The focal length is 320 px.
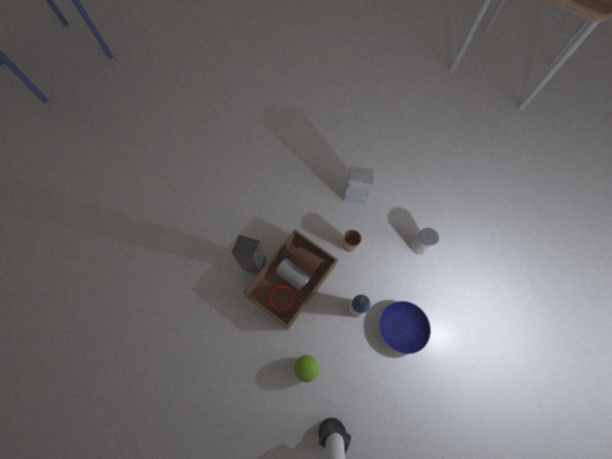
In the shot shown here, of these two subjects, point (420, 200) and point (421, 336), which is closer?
point (421, 336)

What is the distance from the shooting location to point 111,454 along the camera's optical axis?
0.991m

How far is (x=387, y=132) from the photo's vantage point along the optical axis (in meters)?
1.477

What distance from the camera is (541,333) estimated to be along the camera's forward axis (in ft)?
3.757

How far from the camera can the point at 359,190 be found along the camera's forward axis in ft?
4.048

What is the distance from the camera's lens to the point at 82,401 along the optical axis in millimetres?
1046

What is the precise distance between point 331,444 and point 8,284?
1.277 meters

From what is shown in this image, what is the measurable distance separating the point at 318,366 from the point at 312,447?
9.48 inches

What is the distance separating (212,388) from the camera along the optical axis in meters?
1.065

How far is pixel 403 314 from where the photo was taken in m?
1.160

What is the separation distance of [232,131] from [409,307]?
1068mm

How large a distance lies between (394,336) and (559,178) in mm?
1030

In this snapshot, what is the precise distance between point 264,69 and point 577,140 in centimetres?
152.5

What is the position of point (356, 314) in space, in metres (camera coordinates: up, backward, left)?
(-0.290, -1.095, -0.172)

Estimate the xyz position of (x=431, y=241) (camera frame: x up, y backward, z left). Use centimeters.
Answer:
(-4.3, -115.7, -45.3)

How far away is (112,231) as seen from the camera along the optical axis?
1.274m

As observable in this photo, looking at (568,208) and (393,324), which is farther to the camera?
(568,208)

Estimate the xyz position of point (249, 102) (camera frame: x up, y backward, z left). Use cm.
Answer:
(61.3, -153.6, 27.4)

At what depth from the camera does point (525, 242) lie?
1.279m

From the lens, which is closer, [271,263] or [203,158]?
[271,263]

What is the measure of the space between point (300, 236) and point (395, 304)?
0.425m
